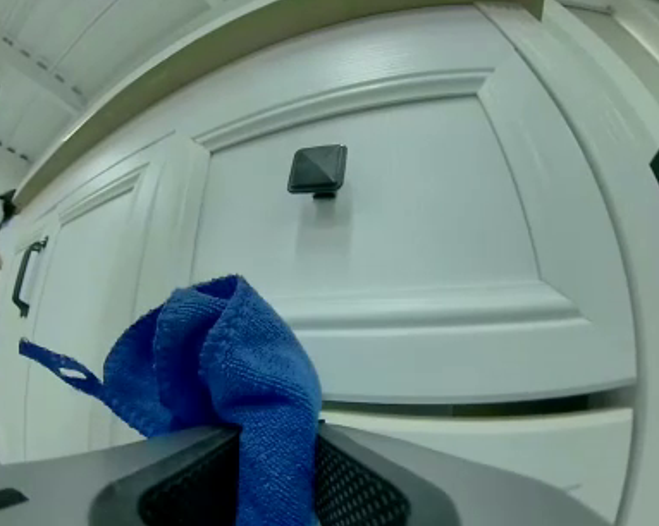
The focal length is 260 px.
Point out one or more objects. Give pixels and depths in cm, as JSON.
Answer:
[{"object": "blue cloth", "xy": [274, 444], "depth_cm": 7.6}]

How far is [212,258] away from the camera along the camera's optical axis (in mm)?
154

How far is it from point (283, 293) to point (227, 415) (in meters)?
0.069

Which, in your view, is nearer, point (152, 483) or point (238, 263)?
point (152, 483)

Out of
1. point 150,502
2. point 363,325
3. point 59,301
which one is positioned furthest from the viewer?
point 59,301

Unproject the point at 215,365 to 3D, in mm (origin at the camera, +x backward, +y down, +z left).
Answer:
(-81, 36, 40)

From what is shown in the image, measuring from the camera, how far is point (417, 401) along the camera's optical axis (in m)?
0.098

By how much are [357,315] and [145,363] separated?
0.315 feet

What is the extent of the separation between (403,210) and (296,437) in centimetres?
11.7

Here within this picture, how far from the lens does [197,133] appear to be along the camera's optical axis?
19.7 cm

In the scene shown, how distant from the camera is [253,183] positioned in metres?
0.167

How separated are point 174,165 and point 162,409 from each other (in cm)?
19.3

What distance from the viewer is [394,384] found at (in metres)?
0.102

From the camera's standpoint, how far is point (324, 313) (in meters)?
0.121

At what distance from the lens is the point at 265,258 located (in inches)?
5.73

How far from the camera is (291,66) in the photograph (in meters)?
0.204

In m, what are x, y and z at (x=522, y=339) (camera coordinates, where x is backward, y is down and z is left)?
(-0.097, 0.029, -0.082)

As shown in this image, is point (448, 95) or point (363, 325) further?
point (448, 95)
